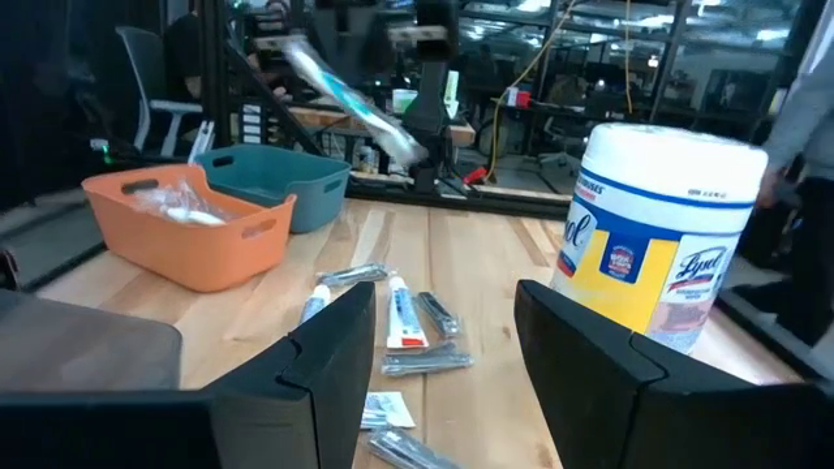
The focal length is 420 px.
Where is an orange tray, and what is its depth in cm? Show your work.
Location: (210, 258)
Edge pixels: (87, 195), (283, 254)
Apparent size = √((283 - 87)² + (254 - 195)²) = 205 px
True size ≈ 20.5 cm
Depth = focal length · true size / apparent size = 420 · 20.5 / 205 = 42.0 cm
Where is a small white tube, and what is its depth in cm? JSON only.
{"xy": [407, 336], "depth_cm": 37.9}
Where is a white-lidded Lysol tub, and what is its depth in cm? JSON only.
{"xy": [667, 184], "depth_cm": 23.8}
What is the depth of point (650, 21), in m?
3.75
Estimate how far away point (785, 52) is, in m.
3.72
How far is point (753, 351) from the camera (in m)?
0.44
